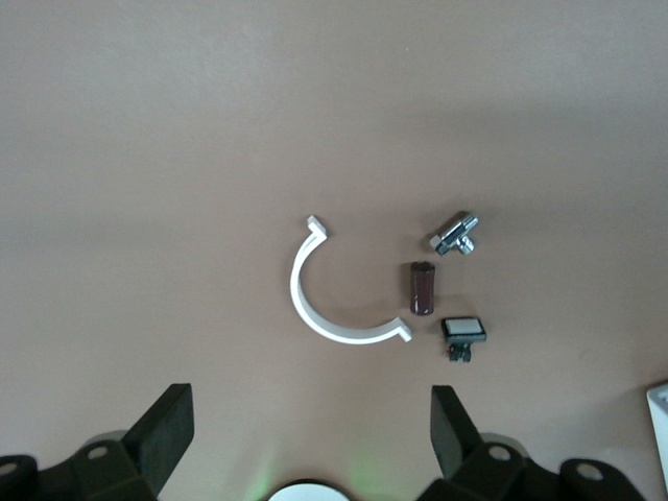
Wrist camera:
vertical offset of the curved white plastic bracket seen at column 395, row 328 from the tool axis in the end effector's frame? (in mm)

down: 61

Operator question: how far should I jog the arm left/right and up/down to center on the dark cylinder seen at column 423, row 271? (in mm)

right: 110, up: 15

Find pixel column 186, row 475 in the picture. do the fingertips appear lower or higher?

higher

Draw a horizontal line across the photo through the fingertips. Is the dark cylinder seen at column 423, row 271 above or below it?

above

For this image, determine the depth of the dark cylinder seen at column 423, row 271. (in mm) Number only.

475

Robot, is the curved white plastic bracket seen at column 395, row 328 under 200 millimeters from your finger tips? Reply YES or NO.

NO

